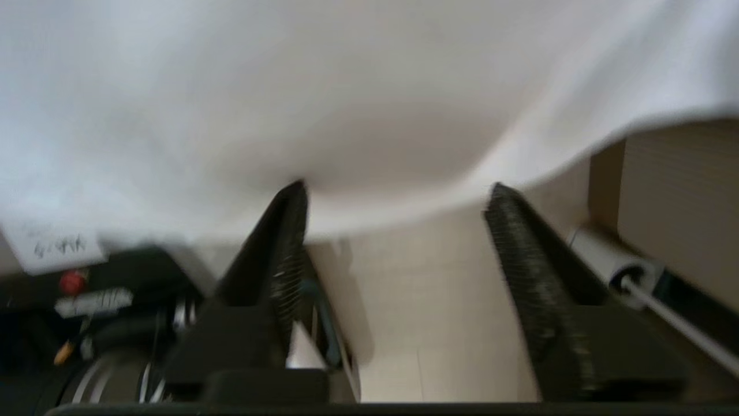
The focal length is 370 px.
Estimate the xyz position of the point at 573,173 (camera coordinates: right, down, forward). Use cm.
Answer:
(41.8, -7.6, 76.5)

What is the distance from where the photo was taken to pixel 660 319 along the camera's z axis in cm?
66.5

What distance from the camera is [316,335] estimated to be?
567mm

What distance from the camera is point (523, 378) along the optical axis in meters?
0.985

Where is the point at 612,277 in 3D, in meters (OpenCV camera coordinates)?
(0.451, 0.125, 0.687)

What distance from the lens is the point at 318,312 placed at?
56.1cm

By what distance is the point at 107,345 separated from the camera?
567 mm

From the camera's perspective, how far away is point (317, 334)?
0.567 meters

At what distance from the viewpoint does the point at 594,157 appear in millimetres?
744

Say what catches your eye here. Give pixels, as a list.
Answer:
- floor [405, 323]
- duvet [289, 104]

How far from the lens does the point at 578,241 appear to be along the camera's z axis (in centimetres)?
79.1
